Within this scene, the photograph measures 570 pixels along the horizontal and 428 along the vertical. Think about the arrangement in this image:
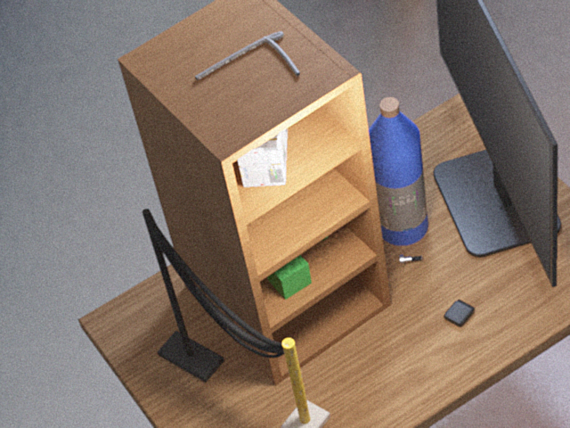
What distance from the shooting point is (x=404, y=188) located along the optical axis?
2.647 meters

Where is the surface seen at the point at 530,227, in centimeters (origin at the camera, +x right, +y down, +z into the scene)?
(39.1, 2.2, 257.5)

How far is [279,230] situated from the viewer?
245.0cm

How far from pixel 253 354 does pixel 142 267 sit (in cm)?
109.4

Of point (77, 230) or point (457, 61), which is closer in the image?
point (457, 61)

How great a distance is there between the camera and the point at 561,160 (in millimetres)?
3721

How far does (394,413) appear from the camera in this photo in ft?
8.395

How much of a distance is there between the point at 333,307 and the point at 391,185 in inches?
8.95

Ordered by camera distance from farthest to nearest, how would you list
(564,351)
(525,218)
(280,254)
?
(564,351) → (525,218) → (280,254)

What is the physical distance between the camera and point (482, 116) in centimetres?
269.0

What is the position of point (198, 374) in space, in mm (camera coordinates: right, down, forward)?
(-142, 261, 2635)

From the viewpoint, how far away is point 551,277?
2.530m

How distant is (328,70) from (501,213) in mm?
623

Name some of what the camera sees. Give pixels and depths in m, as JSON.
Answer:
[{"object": "bottle", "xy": [398, 176], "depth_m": 2.620}, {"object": "plug", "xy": [459, 313], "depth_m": 2.647}]

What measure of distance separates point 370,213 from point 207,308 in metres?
0.289

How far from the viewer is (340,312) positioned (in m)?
2.676

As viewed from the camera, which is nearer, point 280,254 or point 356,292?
point 280,254

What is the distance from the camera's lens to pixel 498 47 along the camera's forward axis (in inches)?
95.82
